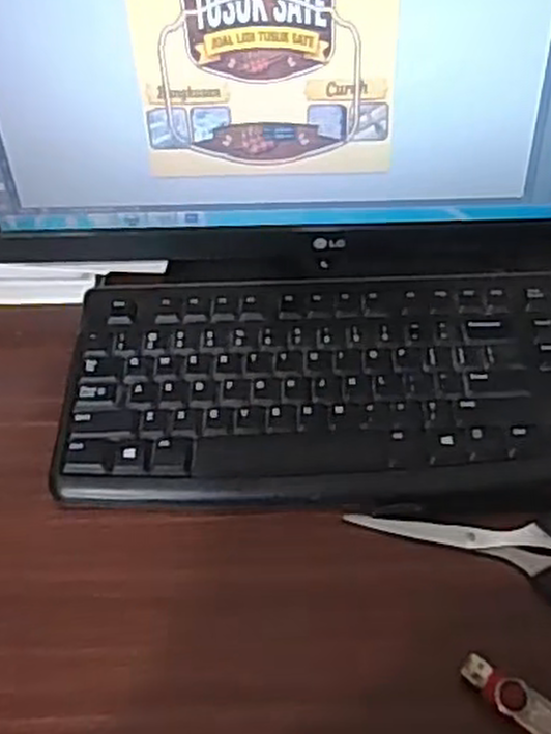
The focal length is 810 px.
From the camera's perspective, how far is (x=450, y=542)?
0.474 meters

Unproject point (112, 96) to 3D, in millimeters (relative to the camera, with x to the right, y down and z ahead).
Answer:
(-95, -156, 452)

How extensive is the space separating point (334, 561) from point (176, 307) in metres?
0.194

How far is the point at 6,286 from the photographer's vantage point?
57.6 centimetres

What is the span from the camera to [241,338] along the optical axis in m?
0.536

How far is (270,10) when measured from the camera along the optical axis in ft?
1.295

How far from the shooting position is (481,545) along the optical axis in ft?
1.546

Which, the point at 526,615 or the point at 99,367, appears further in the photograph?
the point at 99,367

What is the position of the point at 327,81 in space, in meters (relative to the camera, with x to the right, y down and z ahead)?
(0.029, -0.158, 0.426)

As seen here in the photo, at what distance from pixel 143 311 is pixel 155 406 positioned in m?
0.074

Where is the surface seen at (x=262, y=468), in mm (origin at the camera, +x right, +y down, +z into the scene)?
(-7, 57, 498)

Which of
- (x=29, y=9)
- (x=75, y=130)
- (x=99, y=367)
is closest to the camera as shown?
(x=29, y=9)

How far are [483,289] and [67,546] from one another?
30.7 cm

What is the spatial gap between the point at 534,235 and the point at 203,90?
0.962 ft

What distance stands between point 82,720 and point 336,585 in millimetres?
139

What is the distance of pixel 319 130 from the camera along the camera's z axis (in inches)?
17.65

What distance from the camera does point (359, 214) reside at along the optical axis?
507mm

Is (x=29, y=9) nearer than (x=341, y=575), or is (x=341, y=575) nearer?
(x=29, y=9)

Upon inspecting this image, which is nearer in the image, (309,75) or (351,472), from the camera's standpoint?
(309,75)

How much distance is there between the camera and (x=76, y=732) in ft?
1.418

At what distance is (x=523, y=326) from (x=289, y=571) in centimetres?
21.7

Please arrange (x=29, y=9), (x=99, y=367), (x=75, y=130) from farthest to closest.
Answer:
(x=99, y=367), (x=75, y=130), (x=29, y=9)

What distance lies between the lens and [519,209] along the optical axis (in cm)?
49.1
